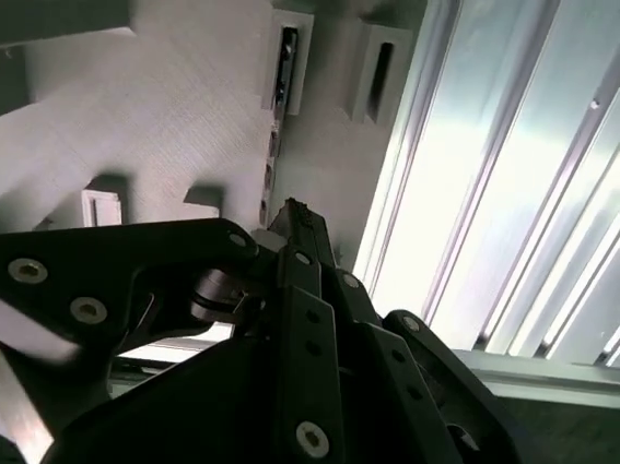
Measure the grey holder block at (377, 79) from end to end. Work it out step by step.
True size: about 3.3 cm
Opposite edges: (369, 117), (389, 27)
Size in pixels = sqrt((389 - 369)^2 + (117 - 27)^2) = 92 px
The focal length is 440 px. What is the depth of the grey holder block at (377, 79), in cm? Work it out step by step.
Distance from the camera = focal length * true size / size in pixels = 440 * 3.3 / 92 = 15.8 cm
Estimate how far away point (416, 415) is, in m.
0.08
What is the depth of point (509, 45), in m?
0.18
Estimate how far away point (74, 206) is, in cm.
21.8
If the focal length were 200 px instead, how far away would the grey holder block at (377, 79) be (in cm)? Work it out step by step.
Distance from the camera = focal length * true size / size in pixels = 200 * 3.3 / 92 = 7.2 cm
